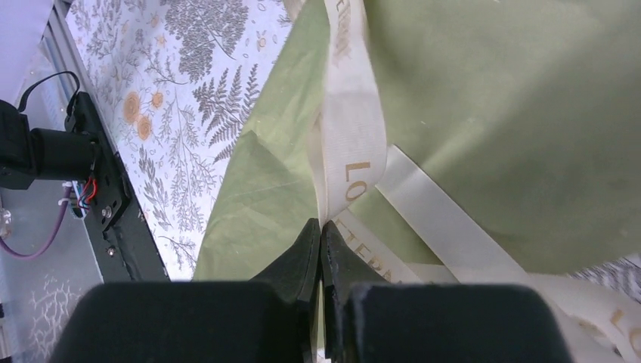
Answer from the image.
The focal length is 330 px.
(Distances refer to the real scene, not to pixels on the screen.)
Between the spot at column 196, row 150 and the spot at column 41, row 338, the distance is 19 in.
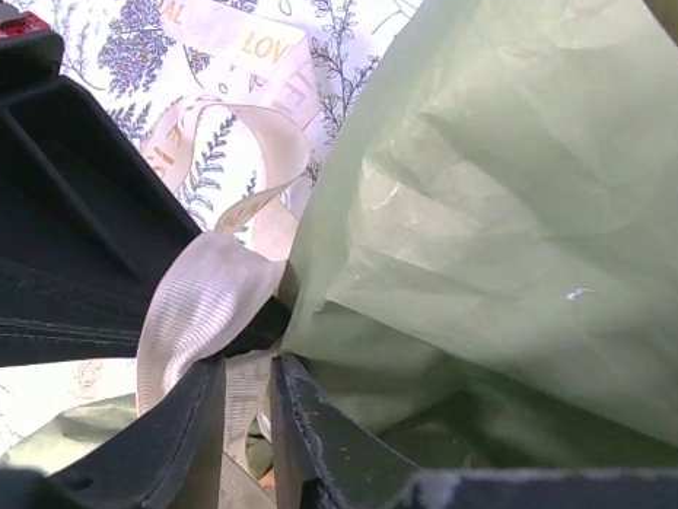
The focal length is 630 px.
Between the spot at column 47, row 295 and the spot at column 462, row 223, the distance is 3 in.
